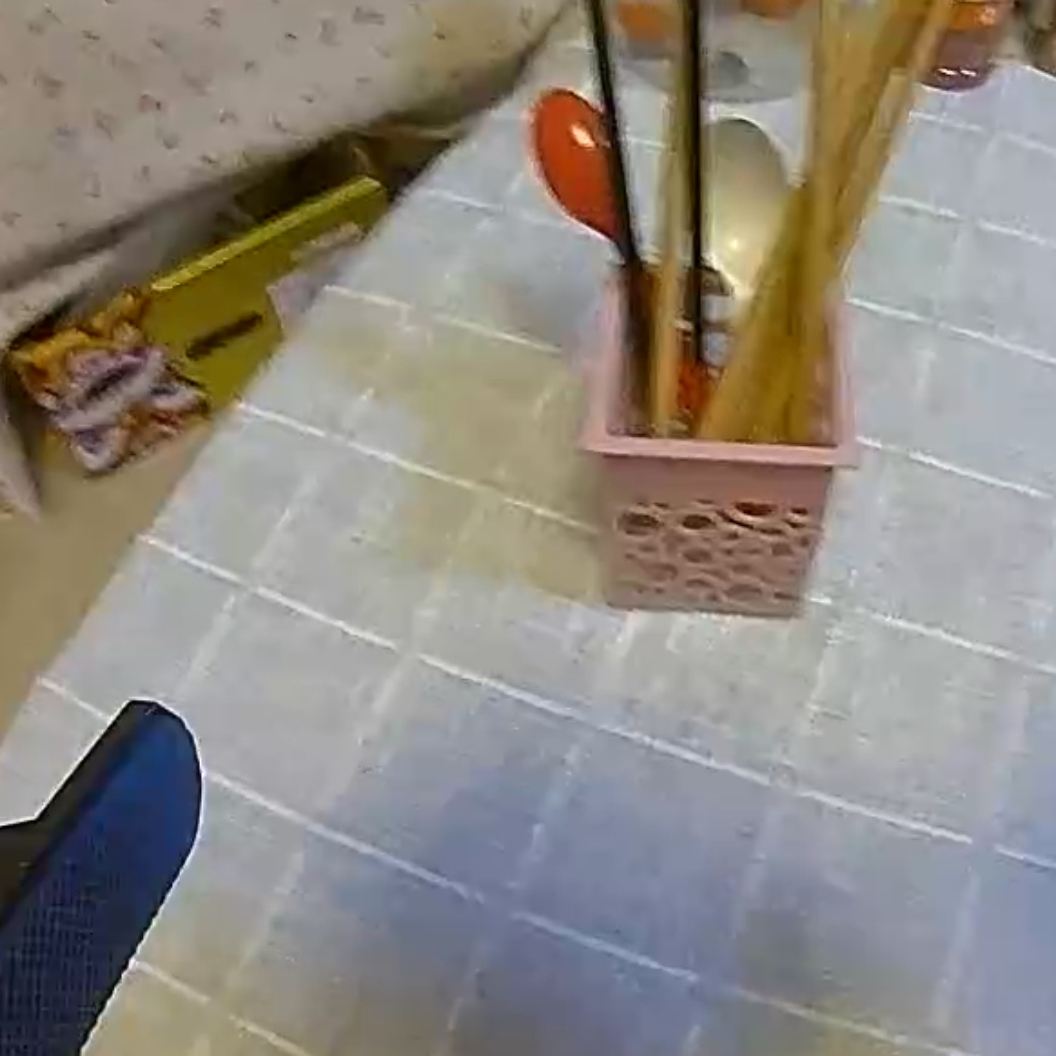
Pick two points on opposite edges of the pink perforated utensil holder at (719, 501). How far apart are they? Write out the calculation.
Real size ≈ 7.1 cm
Opposite edges: (593, 459), (839, 469)
Size in the image = √((839 − 593)² + (469 − 459)²) = 246 px
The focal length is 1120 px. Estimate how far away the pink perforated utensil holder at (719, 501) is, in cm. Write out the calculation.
Depth = focal length × real size / size in the image = 1120 × 7.1 / 246 = 32.3 cm
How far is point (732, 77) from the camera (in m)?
0.581
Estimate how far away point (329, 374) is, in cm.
45.8
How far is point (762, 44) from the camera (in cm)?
60.1
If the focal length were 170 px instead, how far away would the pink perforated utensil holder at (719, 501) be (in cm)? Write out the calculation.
Depth = focal length × real size / size in the image = 170 × 7.1 / 246 = 4.9 cm
